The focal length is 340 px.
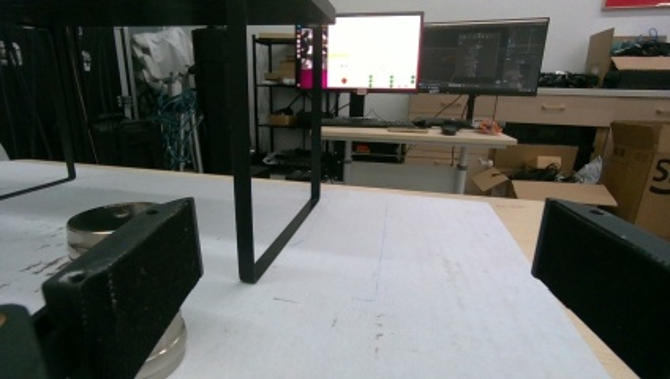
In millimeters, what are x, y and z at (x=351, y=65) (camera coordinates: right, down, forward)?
(80, -587, 1639)

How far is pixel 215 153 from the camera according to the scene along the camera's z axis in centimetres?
250.0

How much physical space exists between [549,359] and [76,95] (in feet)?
5.530

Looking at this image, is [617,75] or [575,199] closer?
[575,199]

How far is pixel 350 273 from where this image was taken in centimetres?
26.0

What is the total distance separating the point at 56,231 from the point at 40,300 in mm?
128

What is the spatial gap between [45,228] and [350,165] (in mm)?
1520

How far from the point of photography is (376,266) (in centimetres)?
27.4

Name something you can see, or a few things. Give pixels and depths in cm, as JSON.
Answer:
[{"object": "cylinder", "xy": [101, 223], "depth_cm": 14.1}]

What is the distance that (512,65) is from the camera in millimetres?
1489

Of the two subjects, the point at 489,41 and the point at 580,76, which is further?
the point at 580,76

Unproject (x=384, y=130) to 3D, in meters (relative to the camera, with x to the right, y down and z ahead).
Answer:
(0.207, -0.241, 1.425)

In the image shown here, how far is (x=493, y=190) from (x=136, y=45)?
265.1 centimetres

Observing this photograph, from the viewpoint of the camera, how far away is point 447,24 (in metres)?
1.552

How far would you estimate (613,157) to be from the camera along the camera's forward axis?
201.4 cm

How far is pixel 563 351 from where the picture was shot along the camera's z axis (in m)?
0.188

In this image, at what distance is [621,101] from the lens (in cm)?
208.1

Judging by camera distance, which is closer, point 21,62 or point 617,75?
point 21,62
